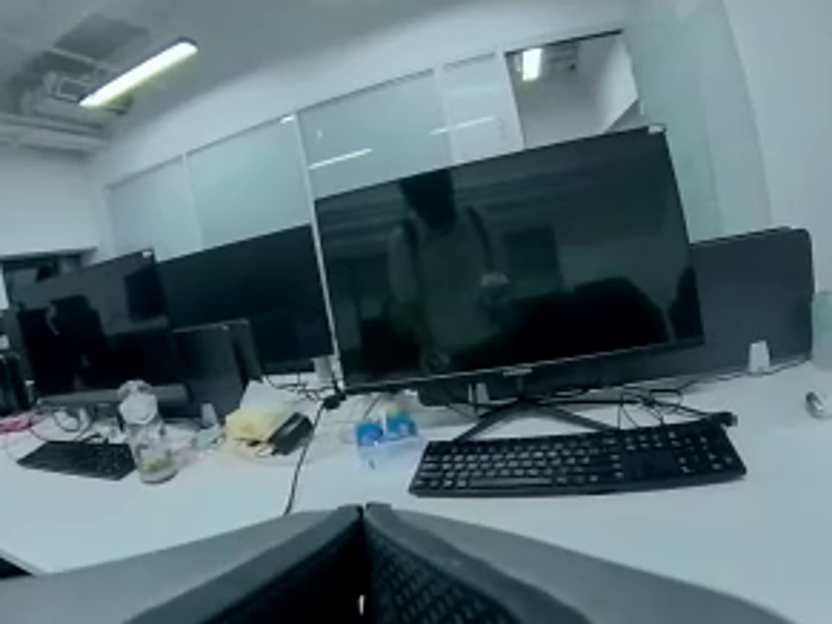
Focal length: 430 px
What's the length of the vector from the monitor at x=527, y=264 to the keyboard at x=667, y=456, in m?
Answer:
It's about 0.34 m.
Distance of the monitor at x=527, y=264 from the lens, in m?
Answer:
The depth is 0.66 m.
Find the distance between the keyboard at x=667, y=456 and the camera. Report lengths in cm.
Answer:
Close to 47 cm.
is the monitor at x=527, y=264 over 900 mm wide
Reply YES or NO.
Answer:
NO.
